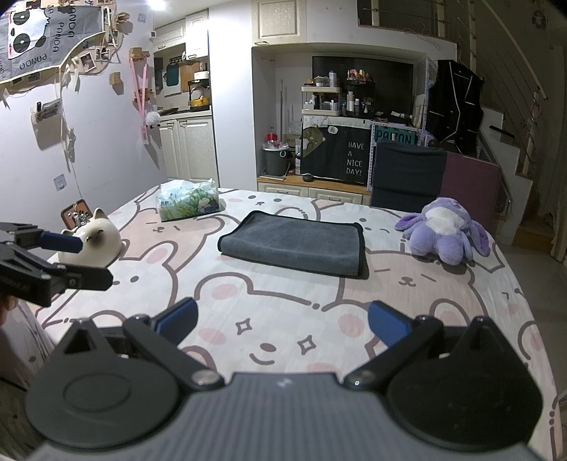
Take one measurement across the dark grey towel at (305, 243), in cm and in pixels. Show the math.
Actual size ~ 30.4 cm
Edges: (227, 234), (363, 251)
Apparent size = sqrt((363 - 227)**2 + (251 - 234)**2) = 137 px
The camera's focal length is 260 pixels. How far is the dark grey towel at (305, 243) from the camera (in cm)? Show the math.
Distance = focal length * actual size / apparent size = 260 * 30.4 / 137 = 57.7 cm
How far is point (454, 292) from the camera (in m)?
0.437
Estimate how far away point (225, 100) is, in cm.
213.7
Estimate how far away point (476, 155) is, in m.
1.646
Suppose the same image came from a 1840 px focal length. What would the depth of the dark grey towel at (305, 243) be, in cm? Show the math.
Distance = focal length * actual size / apparent size = 1840 * 30.4 / 137 = 408.3 cm
